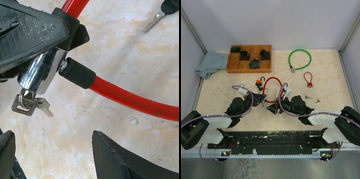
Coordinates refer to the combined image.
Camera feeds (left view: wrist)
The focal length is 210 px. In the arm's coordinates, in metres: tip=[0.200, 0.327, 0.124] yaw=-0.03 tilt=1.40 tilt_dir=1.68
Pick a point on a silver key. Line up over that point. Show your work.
Silver key: at (28, 104)
Going straight down, the gripper lands at: (119, 161)
Gap right in the picture ≈ -0.011 m
Gap up in the picture ≈ 0.021 m
Picture right, in the arm's axes = (cos(yaw), sin(yaw)) = (cos(-0.03), sin(-0.03)) = (1.000, -0.030)
Picture up, in the arm's axes = (-sin(yaw), cos(yaw)) = (0.030, 1.000)
Move = gap right · picture right + gap up · picture up = -0.011 · (1.000, -0.030) + 0.021 · (0.030, 1.000) = (-0.010, 0.021) m
New position = tip + move = (0.200, 0.327) + (-0.010, 0.021) = (0.190, 0.348) m
Distance to move = √((-0.010)² + 0.021²) = 0.023 m
Lined up before moving (within 0.02 m)? 0.023 ≥ 0.02, so no
